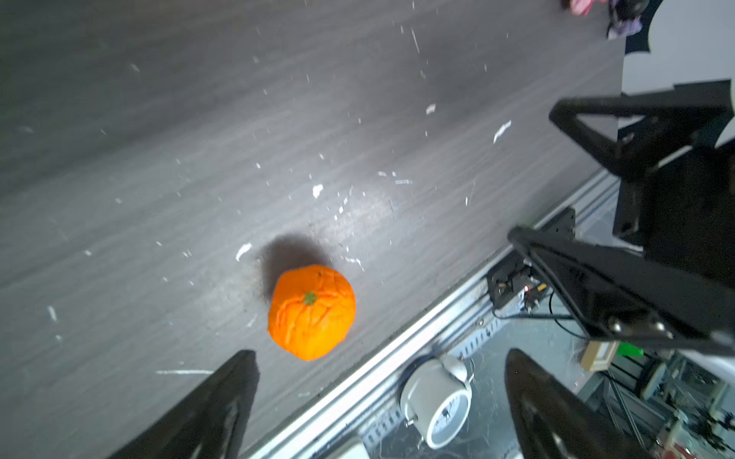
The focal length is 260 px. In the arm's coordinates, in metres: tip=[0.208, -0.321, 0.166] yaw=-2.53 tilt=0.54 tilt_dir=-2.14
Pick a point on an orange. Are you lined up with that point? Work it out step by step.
Orange: pixel (312, 305)
Spot straight below the gripper: (290, 240)
Error right in the image ≈ 0.000 m
Error up in the image ≈ -0.026 m
Image right, in the arm's axes = (cos(yaw), sin(yaw)) = (cos(-2.53), sin(-2.53)) = (-0.819, -0.574)
Image up, in the arm's axes = (-sin(yaw), cos(yaw)) = (0.574, -0.819)
Move = error right × image right + error up × image up = 0.000 × (-0.819, -0.574) + (-0.026) × (0.574, -0.819) = (-0.015, 0.021) m
New position = tip + move = (0.208, -0.321) + (-0.015, 0.021) = (0.193, -0.300) m
Distance to move = √((-0.015)² + 0.021²) = 0.026 m
Lined up (within 0.02 m)? 0.026 ≥ 0.02, so no
